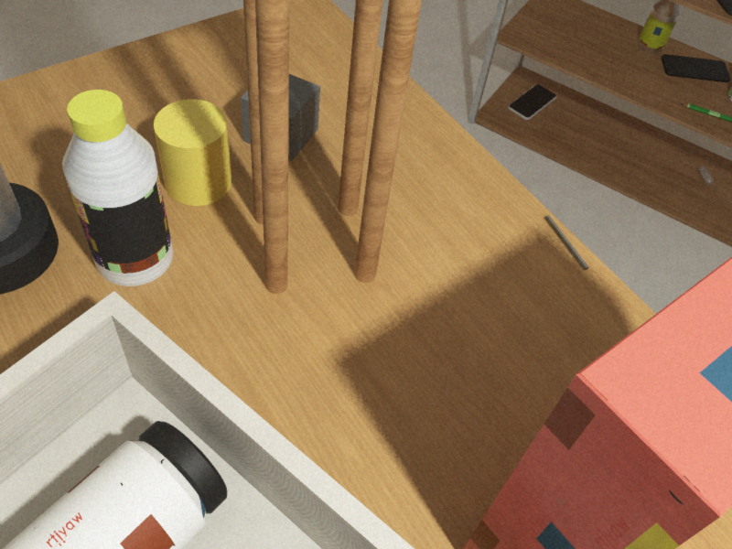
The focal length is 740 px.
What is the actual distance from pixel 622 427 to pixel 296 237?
34.6 centimetres

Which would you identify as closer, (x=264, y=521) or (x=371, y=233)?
(x=264, y=521)

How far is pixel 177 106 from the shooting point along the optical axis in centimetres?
53.8

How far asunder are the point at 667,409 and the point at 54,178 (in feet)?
1.579

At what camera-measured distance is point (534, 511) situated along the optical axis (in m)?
0.323

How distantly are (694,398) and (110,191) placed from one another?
336mm

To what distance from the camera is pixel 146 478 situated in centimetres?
36.8

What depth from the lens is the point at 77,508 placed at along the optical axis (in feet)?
1.175

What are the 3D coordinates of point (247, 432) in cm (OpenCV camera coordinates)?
(-6.1, 8.1, 37.7)

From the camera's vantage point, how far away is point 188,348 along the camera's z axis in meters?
0.488

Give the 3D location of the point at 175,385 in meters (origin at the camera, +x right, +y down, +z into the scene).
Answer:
(-0.107, 0.062, 0.412)

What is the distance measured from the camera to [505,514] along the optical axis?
1.142ft

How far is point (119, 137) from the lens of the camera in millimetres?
430

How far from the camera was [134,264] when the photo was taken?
496 millimetres

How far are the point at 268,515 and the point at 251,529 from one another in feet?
0.040

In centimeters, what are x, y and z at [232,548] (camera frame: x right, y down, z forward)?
(-7.4, 15.3, 41.2)

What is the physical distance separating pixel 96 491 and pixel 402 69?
0.262 metres

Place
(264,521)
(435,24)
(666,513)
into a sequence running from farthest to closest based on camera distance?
(435,24) > (264,521) > (666,513)

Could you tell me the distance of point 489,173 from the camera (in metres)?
0.611

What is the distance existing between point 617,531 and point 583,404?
5.7 centimetres

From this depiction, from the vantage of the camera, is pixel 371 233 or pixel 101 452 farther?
pixel 371 233

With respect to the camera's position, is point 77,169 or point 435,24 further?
point 435,24

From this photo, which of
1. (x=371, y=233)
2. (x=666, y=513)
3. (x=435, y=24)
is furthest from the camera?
(x=435, y=24)
